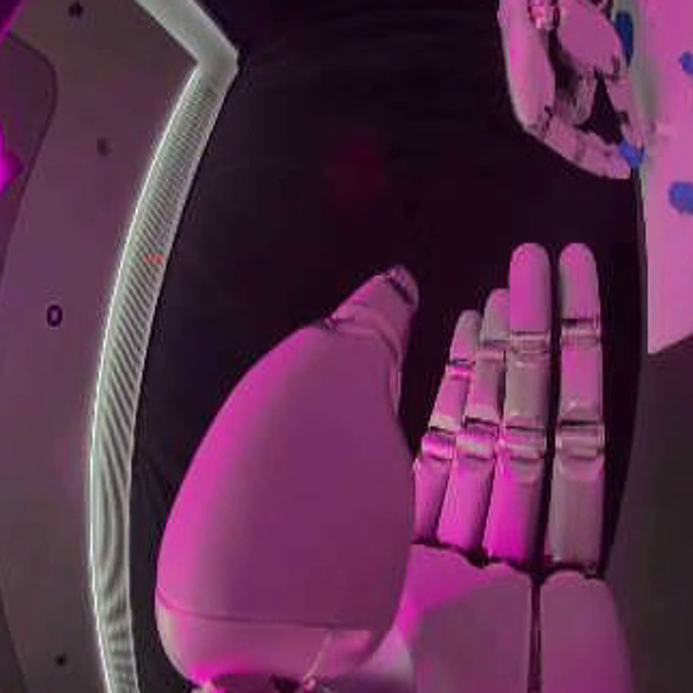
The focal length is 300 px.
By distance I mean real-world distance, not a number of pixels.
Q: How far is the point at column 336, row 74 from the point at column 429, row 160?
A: 578 mm
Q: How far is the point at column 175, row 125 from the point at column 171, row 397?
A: 1102 mm
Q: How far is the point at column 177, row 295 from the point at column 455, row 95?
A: 1208 mm
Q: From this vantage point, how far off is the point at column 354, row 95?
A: 894 mm
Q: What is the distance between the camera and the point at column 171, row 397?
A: 1076 mm
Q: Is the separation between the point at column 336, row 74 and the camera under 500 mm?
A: no
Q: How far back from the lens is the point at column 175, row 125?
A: 1236 mm
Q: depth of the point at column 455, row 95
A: 706 mm
